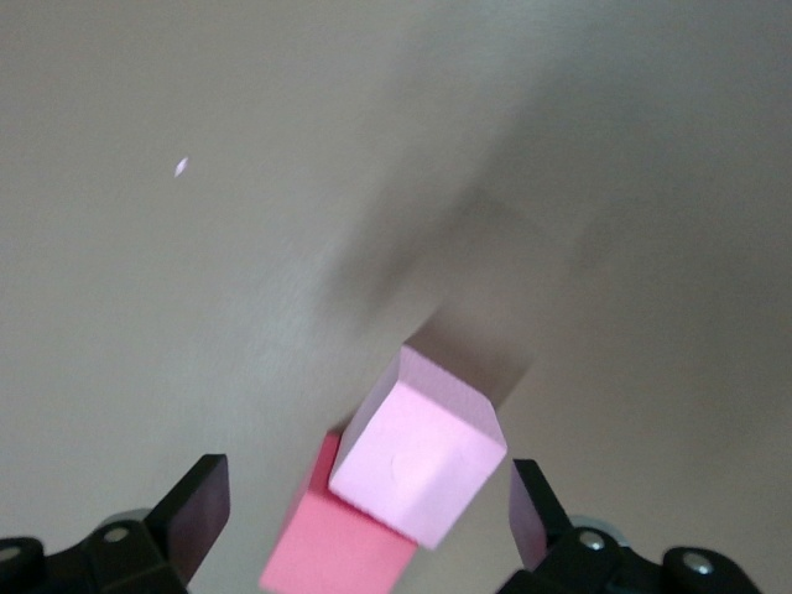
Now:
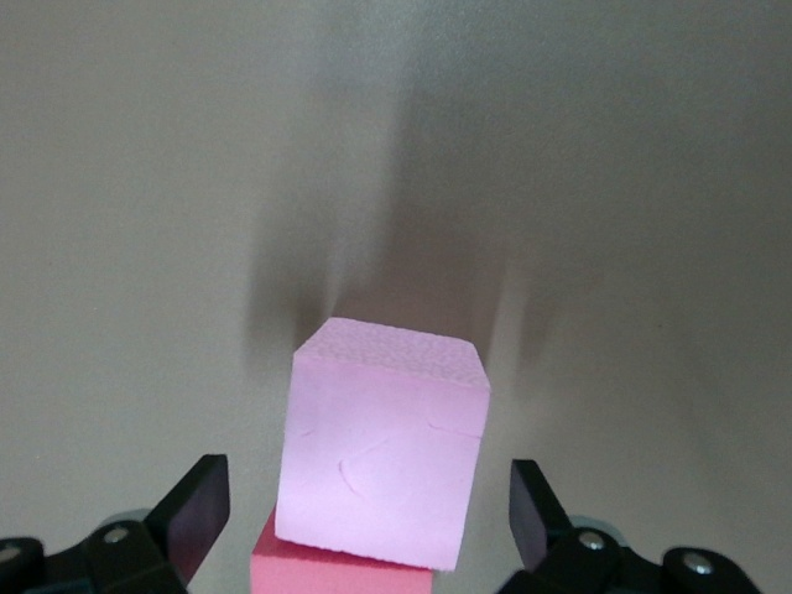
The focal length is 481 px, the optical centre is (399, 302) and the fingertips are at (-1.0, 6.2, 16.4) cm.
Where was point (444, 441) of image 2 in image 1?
[465, 469]
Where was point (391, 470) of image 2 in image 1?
[423, 475]
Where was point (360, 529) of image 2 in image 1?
[386, 503]
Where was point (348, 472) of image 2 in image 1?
[395, 465]
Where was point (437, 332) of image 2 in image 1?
[474, 385]
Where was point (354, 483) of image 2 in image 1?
[396, 473]
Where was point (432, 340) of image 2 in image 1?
[469, 390]
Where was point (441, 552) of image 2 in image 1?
[430, 535]
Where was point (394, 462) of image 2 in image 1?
[427, 470]
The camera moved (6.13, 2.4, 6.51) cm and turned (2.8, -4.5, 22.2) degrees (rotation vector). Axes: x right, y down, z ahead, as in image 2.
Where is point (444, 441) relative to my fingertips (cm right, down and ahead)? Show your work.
Match in image 1: (465, 469)
Lens distortion: small
Without the rotation = (465, 469) rotated by (-2.8, 4.5, -22.2) degrees = (570, 452)
Shift in x = 570 - 444 = 126 px
Pixels from centre = 570 - 399 = 171 px
Depth = (focal length * move right - pixels from centre * move ahead) / shift = (481 * 6.13 - 171 * 6.51) / 126 = (2948.53 - 1113.21) / 126 = 1835.32 / 126 = 14.6 cm
Right of the camera = (x - centre x) * depth / focal length = (444 - 399) * 14.6 / 481 = 1.4 cm
Down from the camera = (y - centre y) * depth / focal length = (441 - 302) * 14.6 / 481 = 4.2 cm
From the fingertips = (right, down, depth) - fingertips = (1.4, 4.2, 14.6) - (-1.0, 6.2, 16.4) = (2.4, -2.0, -1.8) cm
Between the fingers? no
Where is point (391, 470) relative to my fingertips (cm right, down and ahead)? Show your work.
Match in image 1: (423, 475)
Lens distortion: small
Without the rotation = (423, 475) rotated by (-2.8, 4.5, -22.2) degrees = (531, 474)
Shift in x = 531 - 391 = 140 px
Pixels from centre = 531 - 399 = 132 px
Depth = (focal length * move right - pixels from centre * move ahead) / shift = (481 * 6.13 - 132 * 6.51) / 140 = (2948.53 - 859.32) / 140 = 2089.21 / 140 = 14.9 cm
Right of the camera = (x - centre x) * depth / focal length = (391 - 399) * 14.9 / 481 = -0.2 cm
Down from the camera = (y - centre y) * depth / focal length = (470 - 302) * 14.9 / 481 = 5.2 cm
From the fingertips = (right, down, depth) - fingertips = (-0.2, 5.2, 14.9) - (-1.0, 6.2, 16.4) = (0.8, -1.0, -1.5) cm
Between the fingers? maybe
